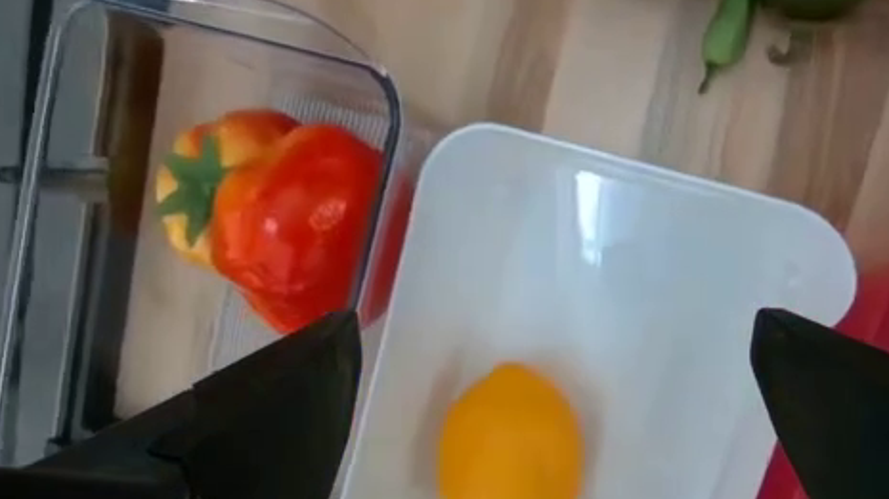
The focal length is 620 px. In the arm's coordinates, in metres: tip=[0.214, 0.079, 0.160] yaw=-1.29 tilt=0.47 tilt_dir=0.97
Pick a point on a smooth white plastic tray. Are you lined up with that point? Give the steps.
Smooth white plastic tray: at (647, 324)
Going straight down, the gripper lands at: (643, 282)
Gap right in the picture ≈ 0.001 m
Gap up in the picture ≈ -0.018 m
Picture right, in the arm's axes = (cos(yaw), sin(yaw)) = (cos(-1.29), sin(-1.29)) = (0.277, -0.961)
Picture up, in the arm's axes = (-sin(yaw), cos(yaw)) = (0.961, 0.277)
Move = gap right × picture right + gap up × picture up = 0.001 × (0.277, -0.961) + (-0.018) × (0.961, 0.277) = (-0.017, -0.006) m
Goal = tip + move = (0.214, 0.079) + (-0.017, -0.006) = (0.197, 0.073) m
Length of the move = √((-0.017)² + (-0.006)²) = 0.018 m
Lined up (within 0.02 m)? 0.018 < 0.02, so yes
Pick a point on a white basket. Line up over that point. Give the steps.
White basket: at (685, 266)
Going straight down, the gripper lands at: (643, 282)
Gap right in the picture ≈ 0.017 m
Gap up in the picture ≈ 0.008 m
Picture right, in the arm's axes = (cos(yaw), sin(yaw)) = (cos(-1.29), sin(-1.29)) = (0.277, -0.961)
Picture up, in the arm's axes = (-sin(yaw), cos(yaw)) = (0.961, 0.277)
Move = gap right × picture right + gap up × picture up = 0.017 × (0.277, -0.961) + 0.008 × (0.961, 0.277) = (0.012, -0.014) m
Goal = tip + move = (0.214, 0.079) + (0.012, -0.014) = (0.226, 0.065) m
Length of the move = √(0.012² + (-0.014)²) = 0.018 m
Already lined up (within 0.02 m)? 0.018 < 0.02, so yes
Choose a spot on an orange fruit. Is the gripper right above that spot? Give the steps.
Orange fruit: at (509, 459)
Going straight down, the gripper lands at: (643, 282)
Gap right in the picture ≈ -0.046 m
Gap up in the picture ≈ -0.065 m
Picture right, in the arm's axes = (cos(yaw), sin(yaw)) = (cos(-1.29), sin(-1.29)) = (0.277, -0.961)
Picture up, in the arm's axes = (-sin(yaw), cos(yaw)) = (0.961, 0.277)
Move = gap right × picture right + gap up × picture up = -0.046 × (0.277, -0.961) + (-0.065) × (0.961, 0.277) = (-0.075, 0.026) m
Goal = tip + move = (0.214, 0.079) + (-0.075, 0.026) = (0.139, 0.105) m
Length of the move = √((-0.075)² + 0.026²) = 0.079 m
Lined up (within 0.02 m)? 0.079 ≥ 0.02, so no
